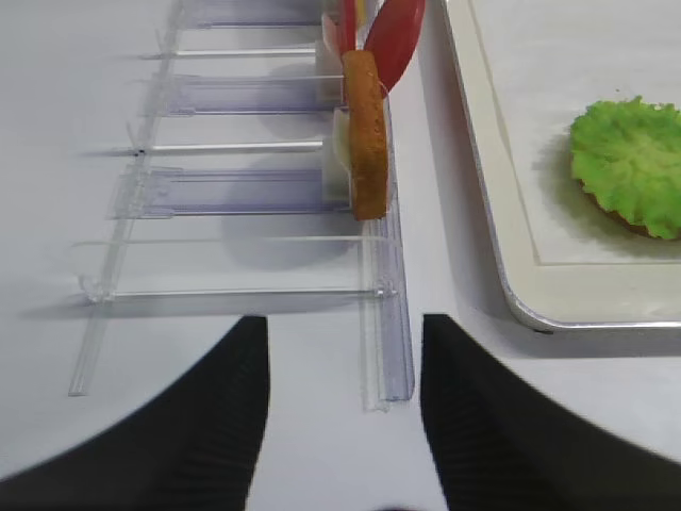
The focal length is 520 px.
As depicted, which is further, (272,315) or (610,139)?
(610,139)

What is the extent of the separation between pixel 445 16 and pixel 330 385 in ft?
1.072

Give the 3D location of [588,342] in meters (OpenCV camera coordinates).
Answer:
(0.139, 0.063, 0.296)

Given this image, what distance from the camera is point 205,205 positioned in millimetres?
352

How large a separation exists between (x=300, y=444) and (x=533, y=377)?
0.130 metres

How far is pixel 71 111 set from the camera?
0.404 meters

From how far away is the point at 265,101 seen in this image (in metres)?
0.409

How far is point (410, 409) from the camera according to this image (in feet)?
0.907

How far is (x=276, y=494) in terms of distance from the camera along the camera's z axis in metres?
0.254

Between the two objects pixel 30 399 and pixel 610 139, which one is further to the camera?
pixel 610 139

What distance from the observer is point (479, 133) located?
38.1cm

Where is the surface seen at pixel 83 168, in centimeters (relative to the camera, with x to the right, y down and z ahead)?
(-18.3, -4.4, 37.1)

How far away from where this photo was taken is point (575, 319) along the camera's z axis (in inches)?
11.94

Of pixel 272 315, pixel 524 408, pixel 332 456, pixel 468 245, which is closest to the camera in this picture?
pixel 524 408

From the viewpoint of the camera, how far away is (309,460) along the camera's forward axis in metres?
0.262

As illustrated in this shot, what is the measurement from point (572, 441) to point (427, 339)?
44 mm

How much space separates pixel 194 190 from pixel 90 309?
10.1 centimetres

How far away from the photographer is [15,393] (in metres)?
0.282

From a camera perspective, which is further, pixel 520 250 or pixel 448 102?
pixel 448 102

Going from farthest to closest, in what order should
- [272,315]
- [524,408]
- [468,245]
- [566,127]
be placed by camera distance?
[566,127] > [468,245] > [272,315] > [524,408]

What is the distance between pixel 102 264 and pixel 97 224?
3.3 cm

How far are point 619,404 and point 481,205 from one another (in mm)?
141

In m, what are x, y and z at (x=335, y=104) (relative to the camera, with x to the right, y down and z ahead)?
(-0.005, -0.097, 0.402)
